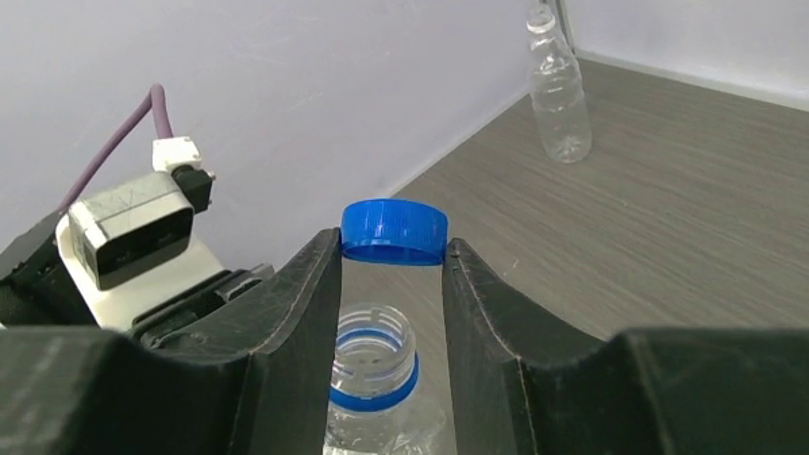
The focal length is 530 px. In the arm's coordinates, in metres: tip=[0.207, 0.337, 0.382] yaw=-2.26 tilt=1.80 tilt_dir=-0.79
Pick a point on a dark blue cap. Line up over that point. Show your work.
Dark blue cap: at (385, 231)
Going straight down, the gripper lands at: (390, 248)
Error right in the picture ≈ 0.004 m
Error up in the picture ≈ -0.008 m (measured parallel to the ground, though from here the point appears above the landing spot)
Picture right, in the arm's axes = (cos(yaw), sin(yaw)) = (cos(-2.26), sin(-2.26)) = (-0.636, -0.772)
Picture up, in the arm's axes = (-sin(yaw), cos(yaw)) = (0.772, -0.636)
Move = error right * picture right + error up * picture up = 0.004 * (-0.636, -0.772) + (-0.008) * (0.772, -0.636) = (-0.009, 0.002) m
Target = tip + move = (0.207, 0.337) + (-0.009, 0.002) = (0.198, 0.339) m
Length of the move = sqrt((-0.009)^2 + 0.002^2) = 0.009 m
Lined up before moving (within 0.02 m)? 0.009 < 0.02, so yes
